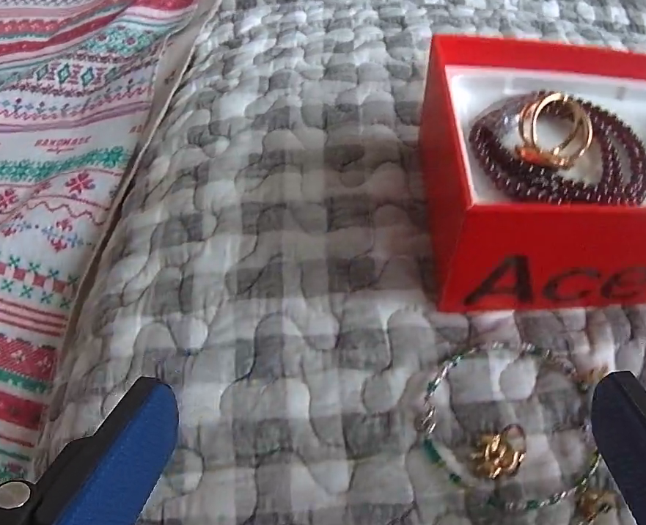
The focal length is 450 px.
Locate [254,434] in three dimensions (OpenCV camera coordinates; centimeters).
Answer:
(-2.3, 5.4, 16.4)

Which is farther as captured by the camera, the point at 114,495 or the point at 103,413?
the point at 103,413

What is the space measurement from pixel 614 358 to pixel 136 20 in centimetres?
38.0

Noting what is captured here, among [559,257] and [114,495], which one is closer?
[114,495]

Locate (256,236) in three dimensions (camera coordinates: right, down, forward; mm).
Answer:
(-26, -10, 212)

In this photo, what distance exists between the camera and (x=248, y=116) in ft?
0.848

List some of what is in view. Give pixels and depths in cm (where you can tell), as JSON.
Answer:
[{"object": "green-and-silver bracelet", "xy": [438, 391]}, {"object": "red box", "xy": [644, 267], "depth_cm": 16.6}, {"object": "dark red bead bracelet", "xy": [622, 175]}]

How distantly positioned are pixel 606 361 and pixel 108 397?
0.591 feet

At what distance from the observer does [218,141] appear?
24.9cm

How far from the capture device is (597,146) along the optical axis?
0.186 meters

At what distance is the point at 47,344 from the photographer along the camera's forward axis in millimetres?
244

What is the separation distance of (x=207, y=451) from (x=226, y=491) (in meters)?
0.015

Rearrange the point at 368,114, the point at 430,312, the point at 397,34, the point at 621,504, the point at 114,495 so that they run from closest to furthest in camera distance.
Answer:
the point at 114,495
the point at 621,504
the point at 430,312
the point at 368,114
the point at 397,34

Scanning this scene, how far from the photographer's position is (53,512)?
70 millimetres

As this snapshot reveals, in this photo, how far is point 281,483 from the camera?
154 mm

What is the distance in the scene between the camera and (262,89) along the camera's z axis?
0.270 meters

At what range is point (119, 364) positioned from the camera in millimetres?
187

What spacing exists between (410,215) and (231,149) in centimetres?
8.9
